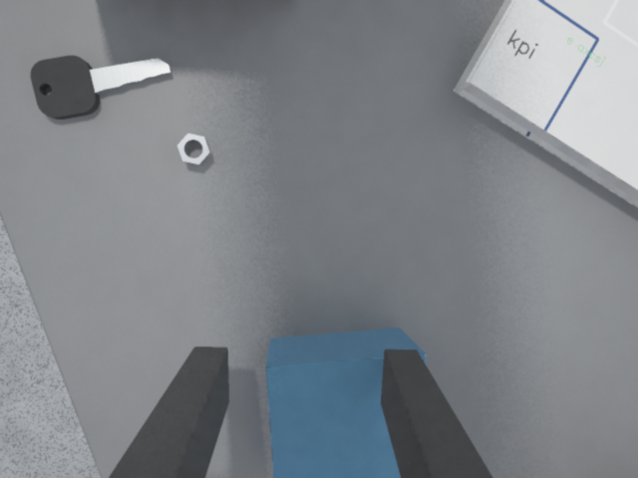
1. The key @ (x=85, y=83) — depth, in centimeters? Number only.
13.5
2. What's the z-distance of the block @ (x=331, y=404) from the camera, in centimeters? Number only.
12.2
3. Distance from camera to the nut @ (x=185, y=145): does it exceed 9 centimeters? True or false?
true
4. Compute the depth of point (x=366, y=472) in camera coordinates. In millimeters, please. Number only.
124
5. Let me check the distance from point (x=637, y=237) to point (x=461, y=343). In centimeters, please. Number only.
8.2
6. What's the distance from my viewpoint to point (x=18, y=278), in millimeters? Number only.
788
